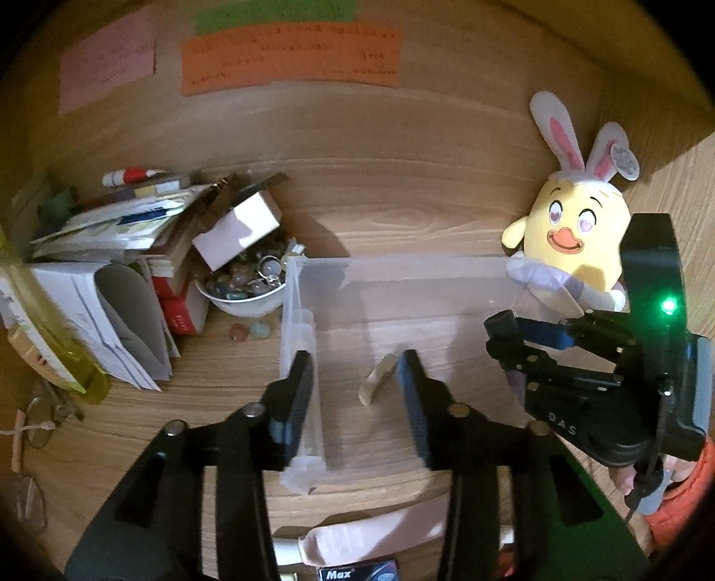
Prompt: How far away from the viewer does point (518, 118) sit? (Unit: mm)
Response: Around 241 mm.

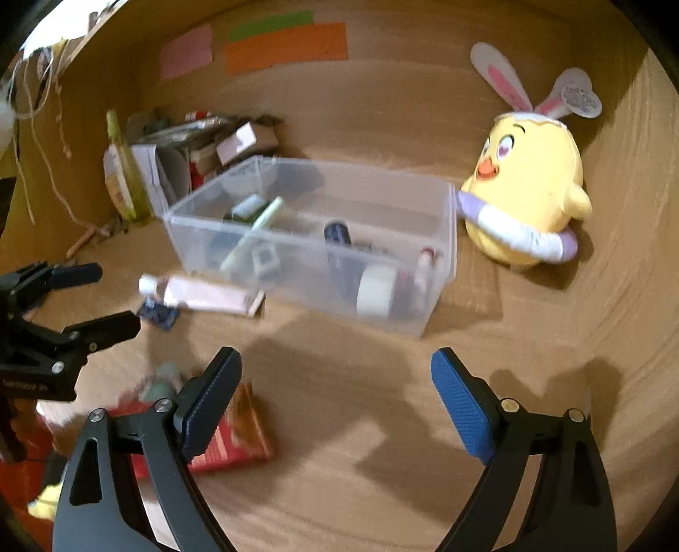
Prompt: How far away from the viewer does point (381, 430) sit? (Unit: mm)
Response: Around 149 mm.

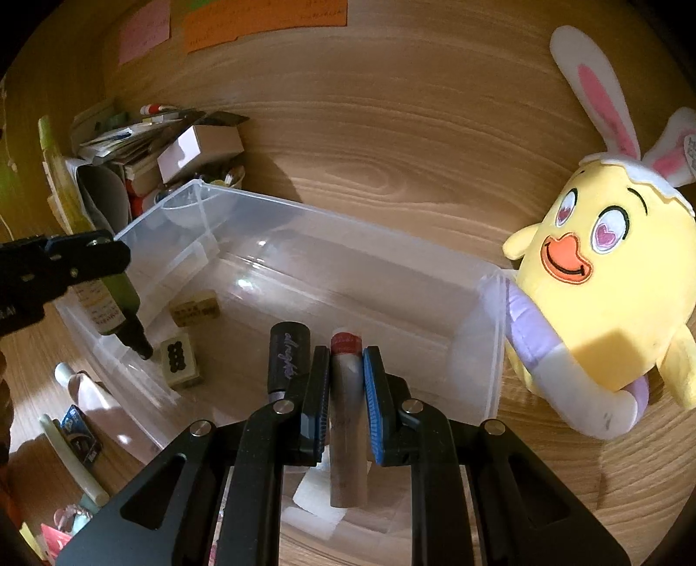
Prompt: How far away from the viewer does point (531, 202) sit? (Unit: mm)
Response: Around 194 mm.

